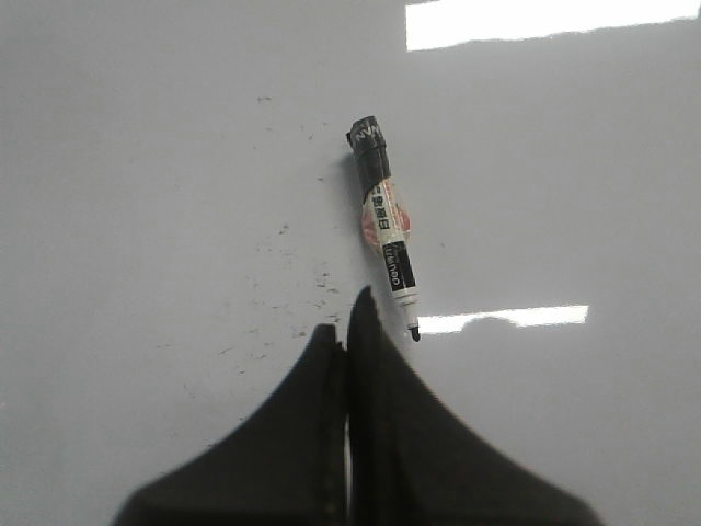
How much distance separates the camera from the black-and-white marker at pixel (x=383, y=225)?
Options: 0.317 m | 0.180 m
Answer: 0.317 m
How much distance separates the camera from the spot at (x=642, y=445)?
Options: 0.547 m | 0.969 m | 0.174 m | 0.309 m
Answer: 0.309 m
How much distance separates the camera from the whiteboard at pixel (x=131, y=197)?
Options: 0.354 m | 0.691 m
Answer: 0.354 m
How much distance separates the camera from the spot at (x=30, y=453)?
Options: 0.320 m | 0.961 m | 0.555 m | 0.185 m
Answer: 0.320 m
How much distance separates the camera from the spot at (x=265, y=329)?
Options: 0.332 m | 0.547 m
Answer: 0.332 m
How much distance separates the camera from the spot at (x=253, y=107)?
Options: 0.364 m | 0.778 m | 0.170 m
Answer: 0.364 m
